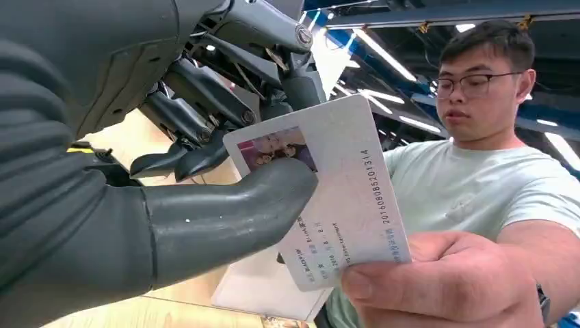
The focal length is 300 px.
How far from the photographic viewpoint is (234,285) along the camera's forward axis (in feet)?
1.471

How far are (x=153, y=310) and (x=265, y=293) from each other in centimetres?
16.4

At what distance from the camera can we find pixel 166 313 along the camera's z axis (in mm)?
389

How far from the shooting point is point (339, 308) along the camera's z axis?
62.1cm

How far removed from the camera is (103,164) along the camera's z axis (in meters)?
0.548

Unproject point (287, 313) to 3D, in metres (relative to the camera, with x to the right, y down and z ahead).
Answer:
(-0.016, 0.250, 0.506)

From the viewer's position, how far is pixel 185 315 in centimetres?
40.4

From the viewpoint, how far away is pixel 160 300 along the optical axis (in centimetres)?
40.4

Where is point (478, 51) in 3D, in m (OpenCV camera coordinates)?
(0.303, -0.197, 0.488)

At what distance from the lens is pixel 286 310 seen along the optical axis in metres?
0.502

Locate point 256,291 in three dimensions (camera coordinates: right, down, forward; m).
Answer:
(-0.065, 0.194, 0.466)

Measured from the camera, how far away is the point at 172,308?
0.402 m

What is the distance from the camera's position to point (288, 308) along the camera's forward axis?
504 millimetres
